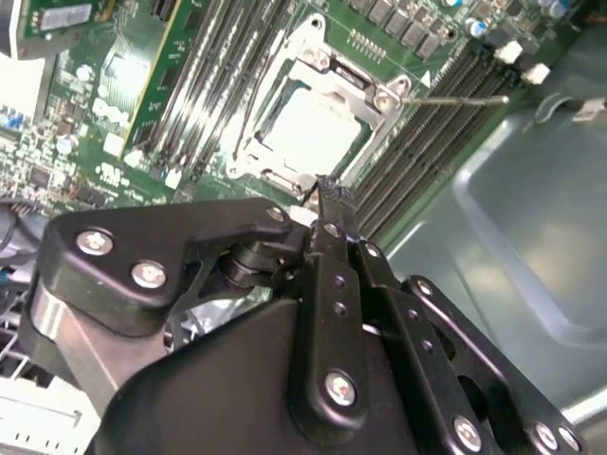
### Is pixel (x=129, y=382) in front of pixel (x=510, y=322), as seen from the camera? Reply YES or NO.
YES

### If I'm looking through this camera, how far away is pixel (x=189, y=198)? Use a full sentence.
Pixel (x=189, y=198) appears at a camera distance of 9.6 in.

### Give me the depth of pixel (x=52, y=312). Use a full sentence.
The z-distance from the camera to pixel (x=52, y=312) is 2.7 in.

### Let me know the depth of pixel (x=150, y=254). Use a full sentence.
In this image, the depth of pixel (x=150, y=254) is roughly 2.9 in.

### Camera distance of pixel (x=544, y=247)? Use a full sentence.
The distance between the camera and pixel (x=544, y=247) comes out to 6.4 in.

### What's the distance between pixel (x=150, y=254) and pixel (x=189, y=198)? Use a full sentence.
As the crow flies, pixel (x=150, y=254) to pixel (x=189, y=198) is 6.9 in.

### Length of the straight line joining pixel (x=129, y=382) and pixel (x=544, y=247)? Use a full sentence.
distance from pixel (x=129, y=382) to pixel (x=544, y=247) is roughly 6.7 in

